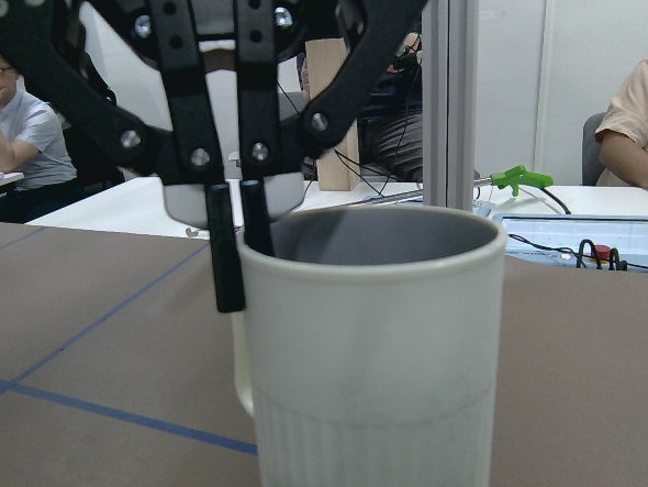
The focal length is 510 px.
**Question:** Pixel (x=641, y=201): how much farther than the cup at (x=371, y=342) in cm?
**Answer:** 100.0 cm

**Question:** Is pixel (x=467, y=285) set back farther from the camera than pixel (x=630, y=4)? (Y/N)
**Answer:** N

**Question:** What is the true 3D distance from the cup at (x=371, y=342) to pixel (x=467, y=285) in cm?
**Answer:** 2.9 cm

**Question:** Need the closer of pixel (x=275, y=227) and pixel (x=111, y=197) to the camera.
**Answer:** pixel (x=275, y=227)

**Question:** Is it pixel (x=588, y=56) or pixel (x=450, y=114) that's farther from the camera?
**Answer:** pixel (x=588, y=56)

